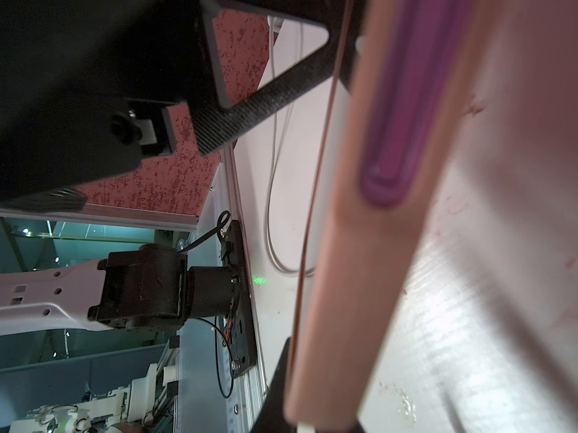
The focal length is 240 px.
distance from camera to the point at (85,295)? Give it in inches. 10.2 in.
distance from camera to the point at (442,289)? Give it in inches. 4.7 in.
distance from camera to the point at (504,107)? Give it in inches. 4.0 in.
